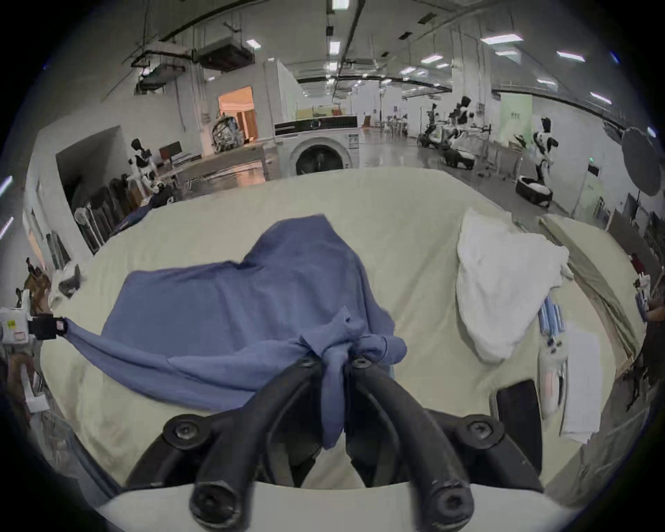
(1) hey which is further back, the spot at pixel column 291, row 128 or the spot at pixel column 349, row 262
Solution: the spot at pixel column 291, row 128
(2) hey which is further back, the spot at pixel column 450, row 252 or the spot at pixel column 267, row 204
Solution: the spot at pixel column 267, row 204
(3) hey which is further back, the spot at pixel column 241, row 263 or the spot at pixel column 195, row 407
Solution: the spot at pixel column 241, row 263
(4) What distance separates the spot at pixel column 330, row 235 from the camera (m)? No need to be exact.
Solution: 0.41 metres
(5) Between the spot at pixel column 291, row 128 and the spot at pixel column 195, row 407, what's the distance (m)? No need to be exact.
Solution: 1.47 metres
(6) How distant is the spot at pixel column 450, row 252 from the spot at pixel column 330, row 235 (m)? No need to be exact.
Solution: 0.26 metres
